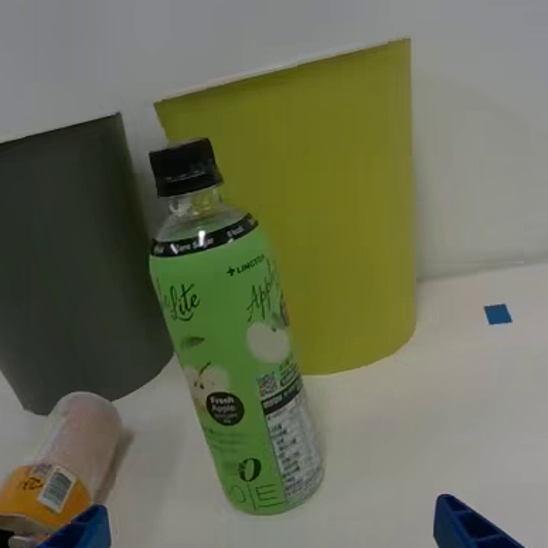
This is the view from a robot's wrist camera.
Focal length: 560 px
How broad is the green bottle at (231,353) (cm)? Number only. 5.9
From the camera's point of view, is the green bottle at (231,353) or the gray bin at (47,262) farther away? gray bin
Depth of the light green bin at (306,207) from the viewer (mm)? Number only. 380
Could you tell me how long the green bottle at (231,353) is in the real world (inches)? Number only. 8.1
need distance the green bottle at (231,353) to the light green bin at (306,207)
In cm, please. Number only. 15.3
